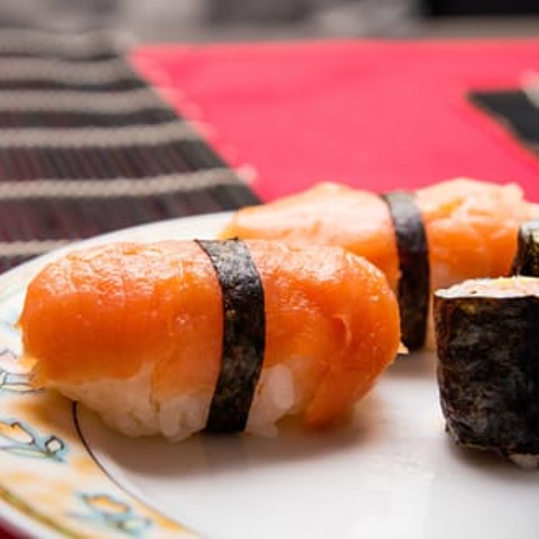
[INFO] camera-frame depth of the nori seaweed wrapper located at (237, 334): 27.9 centimetres
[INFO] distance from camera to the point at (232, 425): 28.6 centimetres
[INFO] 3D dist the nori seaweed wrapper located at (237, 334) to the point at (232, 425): 1.7 centimetres
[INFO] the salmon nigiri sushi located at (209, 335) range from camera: 27.9 centimetres
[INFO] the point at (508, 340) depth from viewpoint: 27.8 centimetres
